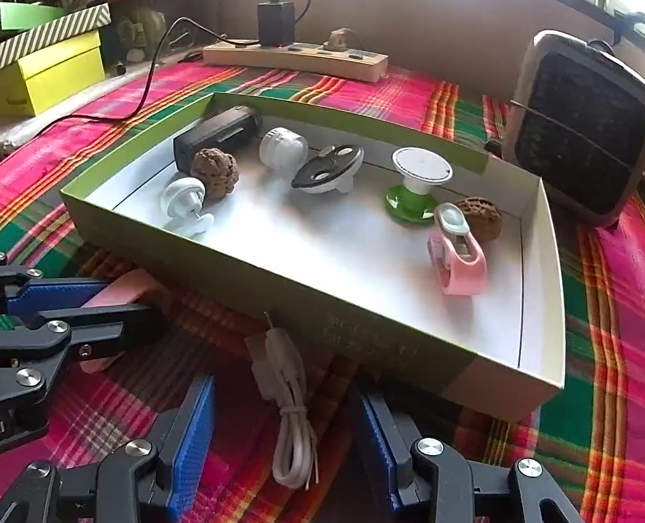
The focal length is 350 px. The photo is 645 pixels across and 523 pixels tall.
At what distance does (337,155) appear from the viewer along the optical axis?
201 millimetres

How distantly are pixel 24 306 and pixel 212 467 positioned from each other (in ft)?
0.307

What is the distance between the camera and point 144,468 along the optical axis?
0.203ft

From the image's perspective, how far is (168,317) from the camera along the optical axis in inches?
5.52

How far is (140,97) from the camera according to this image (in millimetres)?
334

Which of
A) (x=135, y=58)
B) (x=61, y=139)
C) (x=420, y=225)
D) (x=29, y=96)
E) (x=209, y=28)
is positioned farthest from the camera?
(x=209, y=28)

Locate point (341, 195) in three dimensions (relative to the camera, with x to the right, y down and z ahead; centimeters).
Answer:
(1.2, -3.9, 20.6)

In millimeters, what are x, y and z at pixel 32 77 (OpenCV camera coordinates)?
(-387, -275, 309)

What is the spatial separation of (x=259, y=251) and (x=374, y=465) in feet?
0.382

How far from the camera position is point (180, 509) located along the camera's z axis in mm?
59

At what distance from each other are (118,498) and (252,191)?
0.583ft

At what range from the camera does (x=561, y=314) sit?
114mm

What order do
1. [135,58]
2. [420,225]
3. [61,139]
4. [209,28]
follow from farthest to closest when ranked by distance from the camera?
[209,28], [135,58], [61,139], [420,225]

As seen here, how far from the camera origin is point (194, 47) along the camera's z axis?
0.535m

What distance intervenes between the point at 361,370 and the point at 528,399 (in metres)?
0.066

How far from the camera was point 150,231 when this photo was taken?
12.8cm

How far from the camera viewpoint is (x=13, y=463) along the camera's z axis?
0.081 metres

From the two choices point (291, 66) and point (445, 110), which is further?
point (291, 66)

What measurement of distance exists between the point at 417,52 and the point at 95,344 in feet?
1.899

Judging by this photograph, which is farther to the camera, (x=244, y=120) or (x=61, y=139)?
(x=61, y=139)

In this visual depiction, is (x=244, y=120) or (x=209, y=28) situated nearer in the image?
(x=244, y=120)

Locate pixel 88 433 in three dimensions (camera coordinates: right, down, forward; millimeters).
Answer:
(-89, 65, 100)

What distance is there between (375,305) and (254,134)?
15.7 centimetres
